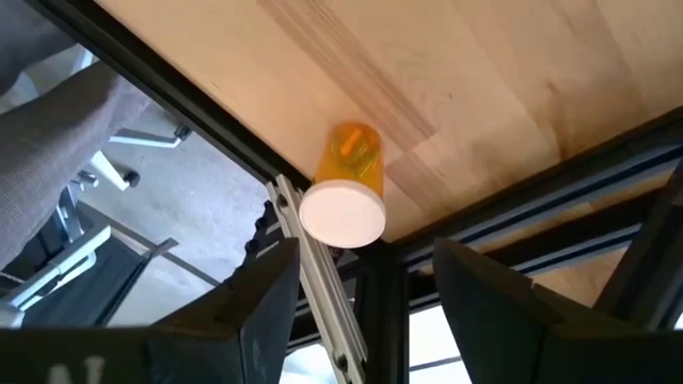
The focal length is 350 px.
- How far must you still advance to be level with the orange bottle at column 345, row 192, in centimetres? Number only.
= 6.0
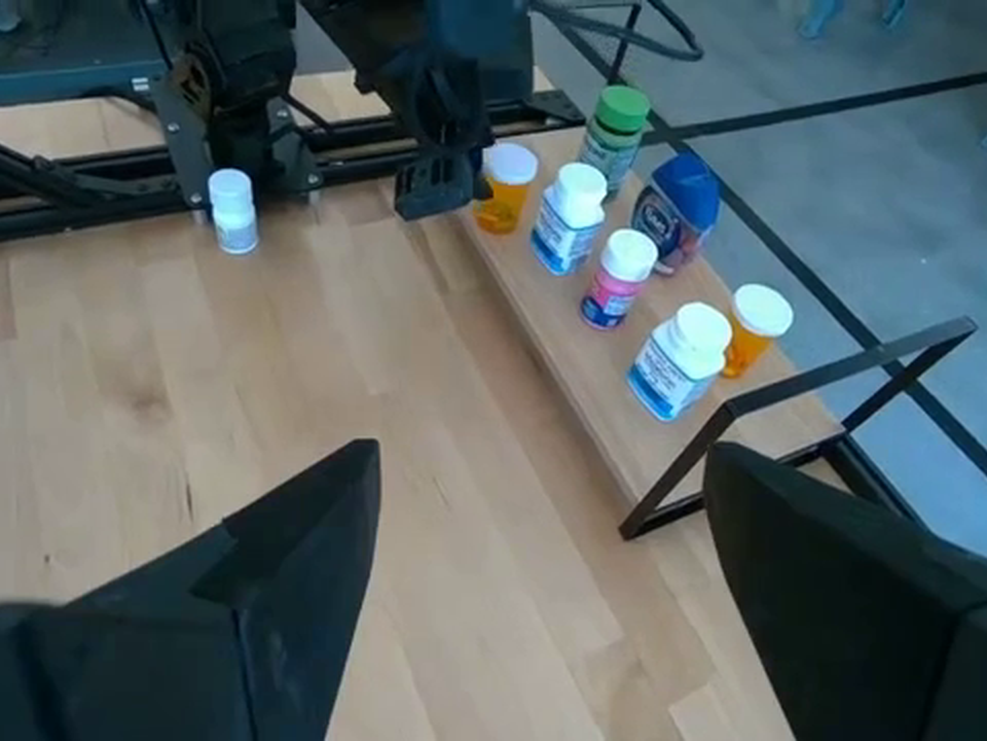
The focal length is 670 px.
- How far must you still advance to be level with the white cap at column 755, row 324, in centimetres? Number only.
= 37.7
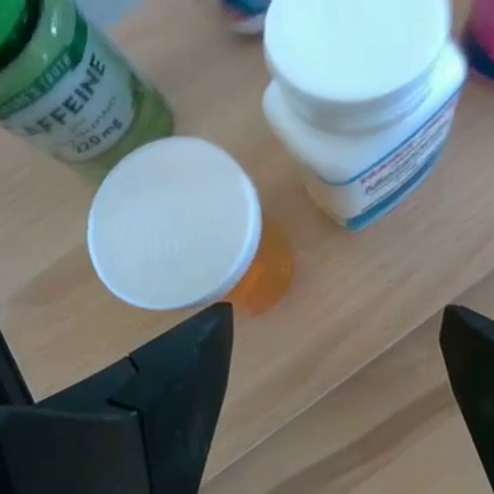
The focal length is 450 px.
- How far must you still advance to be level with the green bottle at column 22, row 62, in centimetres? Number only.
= 2.8
